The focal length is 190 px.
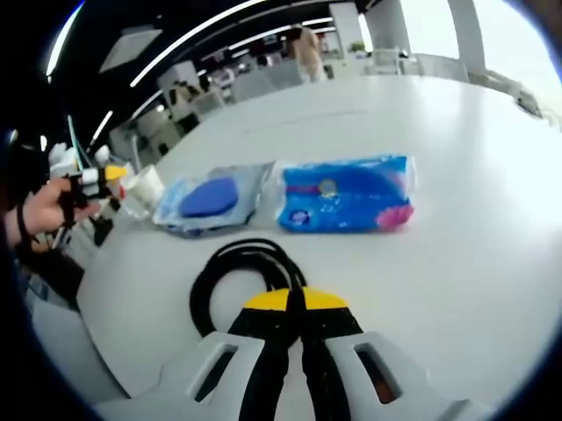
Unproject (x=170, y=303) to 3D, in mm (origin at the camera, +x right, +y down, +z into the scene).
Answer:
(-124, 102, 148)

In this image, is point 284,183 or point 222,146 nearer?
point 284,183

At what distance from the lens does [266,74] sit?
2.896 ft

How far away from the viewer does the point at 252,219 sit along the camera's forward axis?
0.20 meters

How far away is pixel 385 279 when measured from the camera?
116 millimetres

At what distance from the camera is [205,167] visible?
355 millimetres

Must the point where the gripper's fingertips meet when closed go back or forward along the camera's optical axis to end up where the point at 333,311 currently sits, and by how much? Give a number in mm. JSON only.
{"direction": "back", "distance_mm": 49}

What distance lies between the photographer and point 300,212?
18.1cm

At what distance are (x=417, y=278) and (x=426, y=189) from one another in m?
0.10

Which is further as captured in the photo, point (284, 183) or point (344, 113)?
point (344, 113)

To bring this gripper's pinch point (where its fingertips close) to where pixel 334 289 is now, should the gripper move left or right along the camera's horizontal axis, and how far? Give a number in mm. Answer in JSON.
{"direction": "right", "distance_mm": 22}

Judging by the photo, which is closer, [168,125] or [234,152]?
[234,152]

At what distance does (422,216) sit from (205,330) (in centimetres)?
21.5

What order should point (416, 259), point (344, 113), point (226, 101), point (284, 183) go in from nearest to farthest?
1. point (416, 259)
2. point (284, 183)
3. point (344, 113)
4. point (226, 101)

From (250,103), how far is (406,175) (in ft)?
2.81

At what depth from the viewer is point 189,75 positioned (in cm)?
260.6

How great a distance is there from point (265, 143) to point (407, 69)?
312.6 centimetres

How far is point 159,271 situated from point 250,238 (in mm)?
139

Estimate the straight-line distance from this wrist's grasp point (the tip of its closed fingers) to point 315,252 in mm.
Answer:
32

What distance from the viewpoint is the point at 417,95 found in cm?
37.3

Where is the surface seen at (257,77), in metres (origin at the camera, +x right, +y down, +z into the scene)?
(-0.182, -0.759, 0.899)

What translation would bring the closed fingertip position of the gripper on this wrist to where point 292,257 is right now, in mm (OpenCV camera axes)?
(-8, -12, 27)

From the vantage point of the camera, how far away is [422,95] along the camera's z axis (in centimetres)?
36.8

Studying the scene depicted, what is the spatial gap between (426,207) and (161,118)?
4.39 metres

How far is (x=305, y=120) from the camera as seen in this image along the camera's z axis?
1.236 ft

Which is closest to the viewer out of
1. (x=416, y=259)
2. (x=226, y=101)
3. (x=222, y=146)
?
(x=416, y=259)

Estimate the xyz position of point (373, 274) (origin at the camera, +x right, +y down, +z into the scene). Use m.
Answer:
(0.063, 0.051, 0.121)
